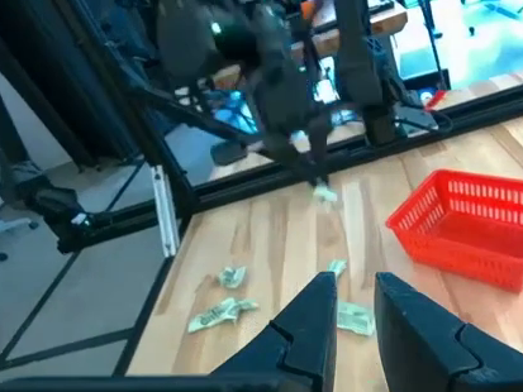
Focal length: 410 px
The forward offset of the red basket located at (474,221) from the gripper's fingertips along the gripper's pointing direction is 14 in.
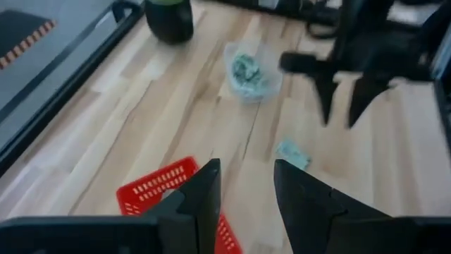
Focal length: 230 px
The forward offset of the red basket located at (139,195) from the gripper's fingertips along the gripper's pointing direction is 7 in.
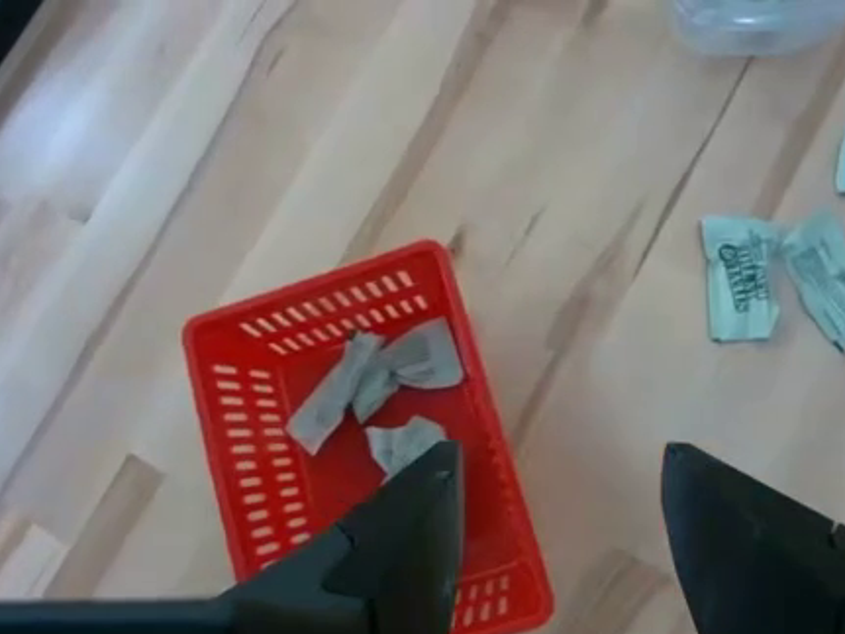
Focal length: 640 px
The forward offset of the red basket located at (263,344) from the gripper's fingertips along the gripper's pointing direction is 7 in.
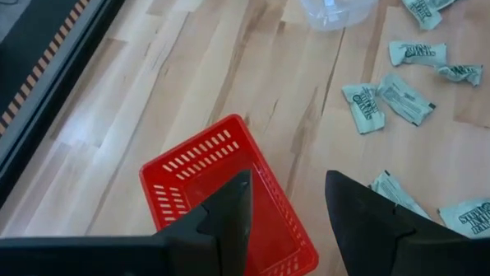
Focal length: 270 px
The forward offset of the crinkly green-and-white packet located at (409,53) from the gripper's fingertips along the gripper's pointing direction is 9 in.
